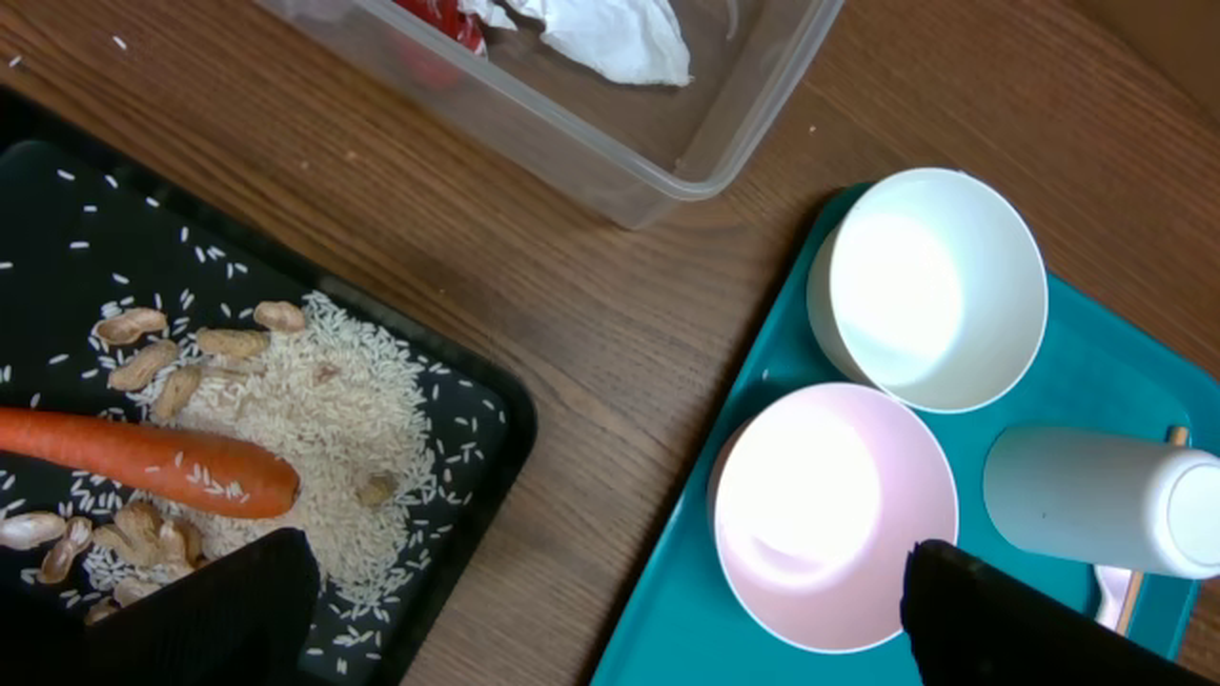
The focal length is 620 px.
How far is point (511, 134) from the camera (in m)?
0.278
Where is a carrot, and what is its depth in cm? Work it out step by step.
Location: (155, 460)
Opposite edges: (140, 488), (155, 427)
Span in the image = √((155 - 140)² + (488 - 427)²) = 63 px
Actual span ≈ 2.5 cm
Distance from the camera = focal length × actual span / span in the image = 620 × 2.5 / 63 = 24.6 cm
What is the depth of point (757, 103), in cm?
24.3
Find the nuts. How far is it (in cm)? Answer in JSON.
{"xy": [233, 343], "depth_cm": 27.4}
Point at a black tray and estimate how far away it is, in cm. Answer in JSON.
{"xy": [79, 227], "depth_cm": 26.9}
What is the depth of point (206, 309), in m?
0.276
